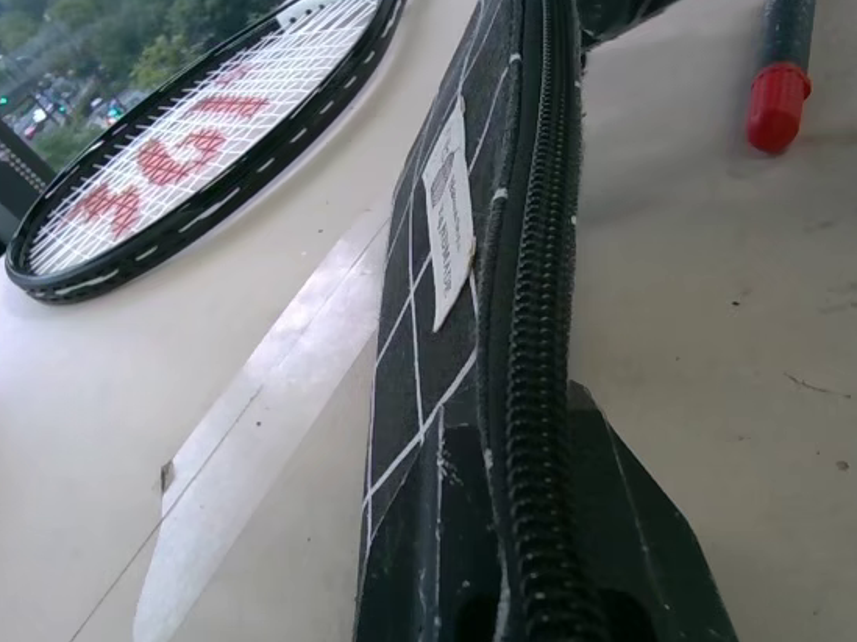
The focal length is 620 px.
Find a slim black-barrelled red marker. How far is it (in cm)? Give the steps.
Location: (782, 86)
Edge pixels: (759, 68), (805, 74)
Apparent size = √((805 − 759)² + (74 − 68)²) = 46 px
Actual size ≈ 1.4 cm
Distance = focal length × actual size / apparent size = 620 × 1.4 / 46 = 18.9 cm
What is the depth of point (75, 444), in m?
0.286
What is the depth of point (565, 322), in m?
0.070
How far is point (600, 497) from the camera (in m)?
0.065
